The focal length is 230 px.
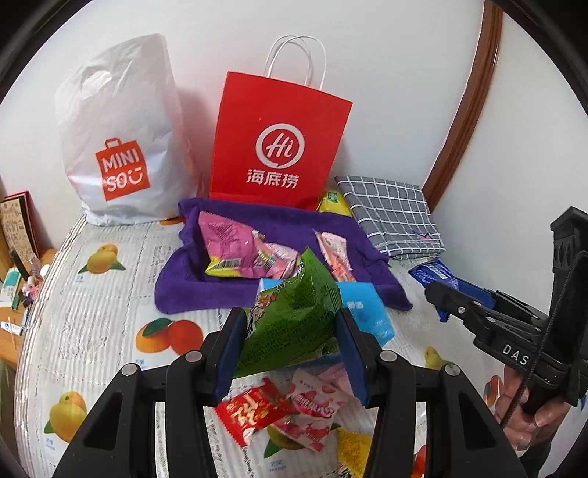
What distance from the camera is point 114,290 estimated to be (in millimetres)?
237

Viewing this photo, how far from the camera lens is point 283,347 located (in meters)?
0.107

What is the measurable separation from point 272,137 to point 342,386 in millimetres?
380

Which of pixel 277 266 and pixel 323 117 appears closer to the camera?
pixel 277 266

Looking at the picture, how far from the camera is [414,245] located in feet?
1.609

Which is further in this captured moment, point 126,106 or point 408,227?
point 408,227

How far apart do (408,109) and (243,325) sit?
0.657 meters

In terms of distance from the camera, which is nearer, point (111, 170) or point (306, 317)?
point (306, 317)

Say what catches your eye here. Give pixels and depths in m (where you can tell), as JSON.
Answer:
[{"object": "blue tissue pack", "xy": [364, 313], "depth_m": 0.249}, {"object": "fruit-print tablecloth", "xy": [92, 305]}, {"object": "red paper bag", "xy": [276, 140], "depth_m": 0.351}, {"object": "white plastic bag", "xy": [121, 136], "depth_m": 0.226}, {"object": "green snack bag", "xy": [294, 313], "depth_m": 0.105}]

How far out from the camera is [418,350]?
29.3 centimetres

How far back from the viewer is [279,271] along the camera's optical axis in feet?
0.952

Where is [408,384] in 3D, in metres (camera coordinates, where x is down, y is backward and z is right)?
(0.041, -0.055, 0.037)

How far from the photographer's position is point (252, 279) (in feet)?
1.038

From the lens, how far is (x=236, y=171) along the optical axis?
377 mm

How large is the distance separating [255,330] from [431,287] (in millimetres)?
142

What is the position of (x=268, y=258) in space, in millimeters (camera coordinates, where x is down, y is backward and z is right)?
(4, -293, -27)

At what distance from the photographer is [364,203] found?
20.25 inches

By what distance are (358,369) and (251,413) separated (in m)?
0.149
